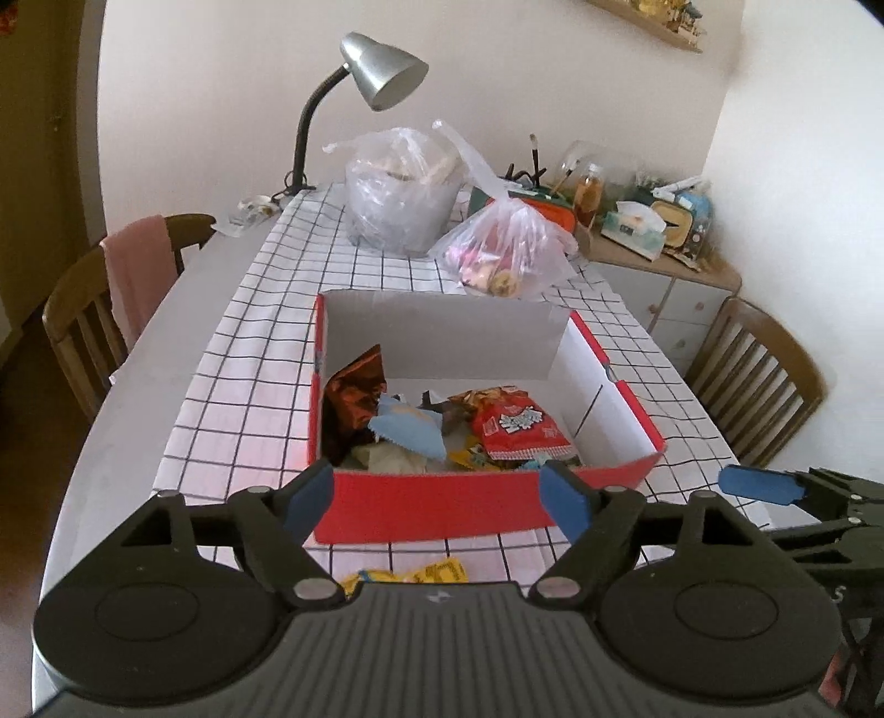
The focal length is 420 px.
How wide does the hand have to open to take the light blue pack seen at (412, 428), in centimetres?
Just about 5.1 cm.
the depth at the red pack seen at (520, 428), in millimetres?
Around 372 mm.
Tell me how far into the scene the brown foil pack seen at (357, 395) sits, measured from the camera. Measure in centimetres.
Estimated at 34.6 cm.
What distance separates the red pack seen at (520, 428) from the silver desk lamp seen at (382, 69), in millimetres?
Roughly 634 mm in a straight line.
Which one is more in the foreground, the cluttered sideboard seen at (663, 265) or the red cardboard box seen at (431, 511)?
It looks like the red cardboard box is nearer.
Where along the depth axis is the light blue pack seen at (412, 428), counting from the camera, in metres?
That's 0.300 m.
